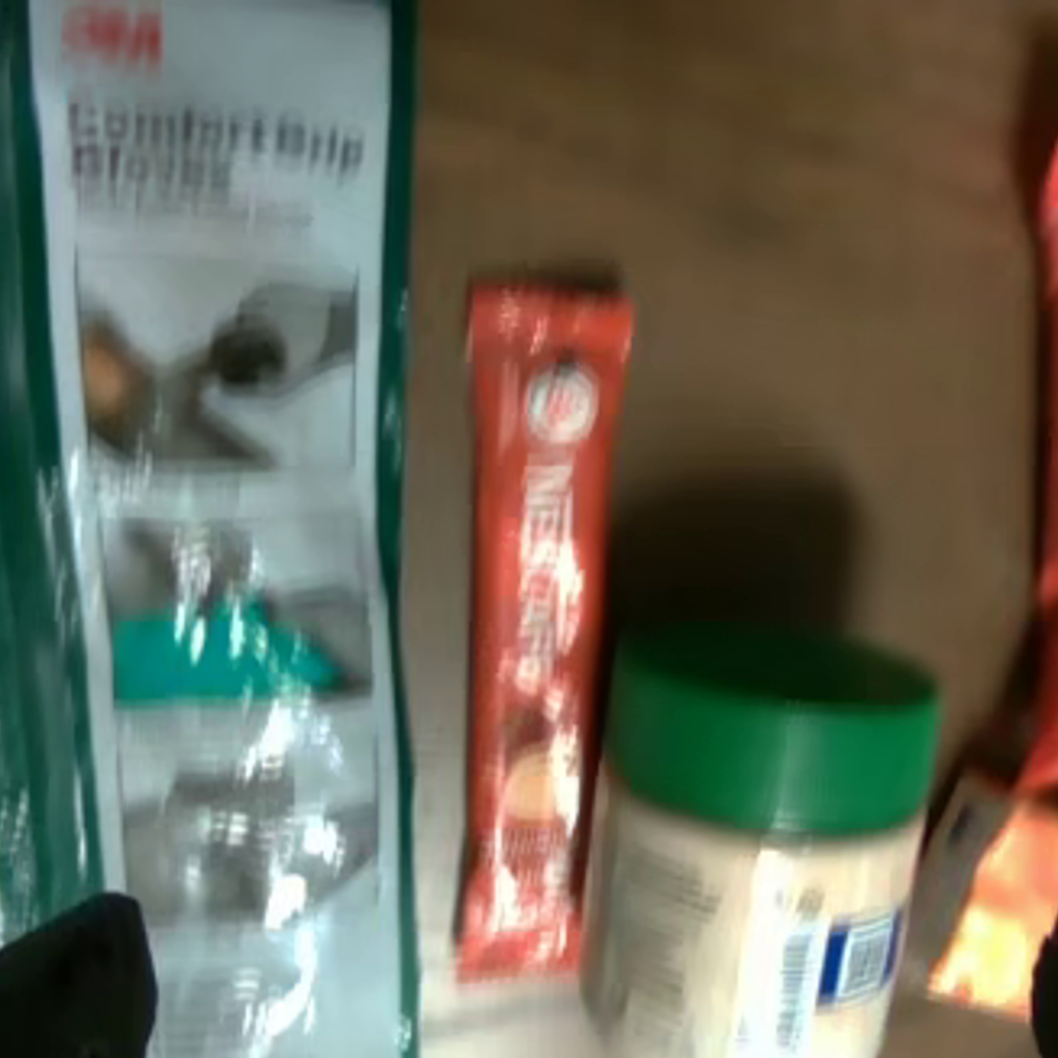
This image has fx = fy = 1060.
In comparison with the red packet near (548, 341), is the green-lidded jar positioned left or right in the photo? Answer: right
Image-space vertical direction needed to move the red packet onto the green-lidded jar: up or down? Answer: down
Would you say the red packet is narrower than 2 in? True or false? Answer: true
